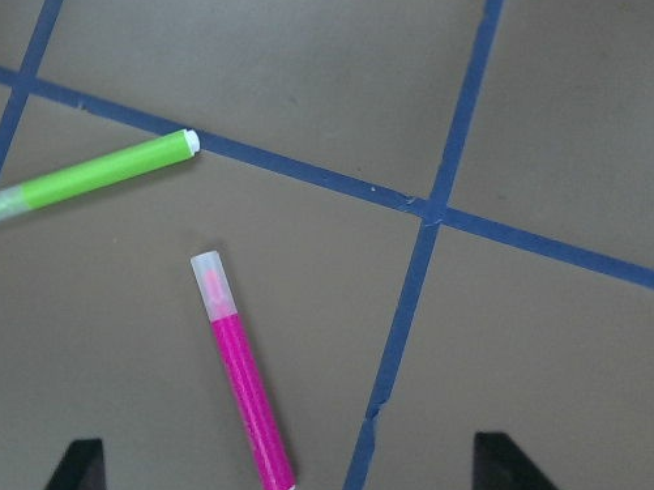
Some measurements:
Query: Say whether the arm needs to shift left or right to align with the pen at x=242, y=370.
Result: left
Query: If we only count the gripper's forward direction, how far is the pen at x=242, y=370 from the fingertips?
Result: 15.1 centimeters
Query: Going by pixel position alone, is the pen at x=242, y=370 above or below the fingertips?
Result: above
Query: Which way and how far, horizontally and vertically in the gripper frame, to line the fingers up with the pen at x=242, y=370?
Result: 1.1 centimeters left and 3.0 centimeters down
